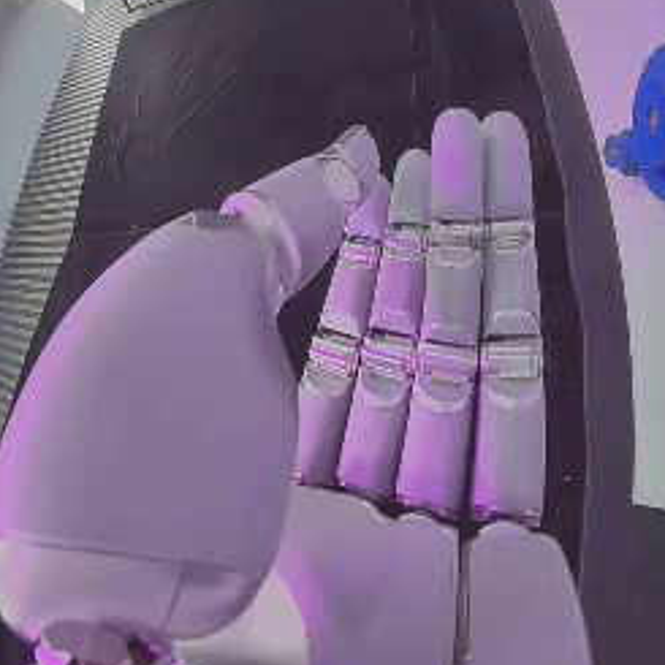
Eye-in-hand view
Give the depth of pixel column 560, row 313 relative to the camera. 59 cm
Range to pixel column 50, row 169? 102 cm
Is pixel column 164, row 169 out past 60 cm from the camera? yes
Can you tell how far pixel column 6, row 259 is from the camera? 95 cm
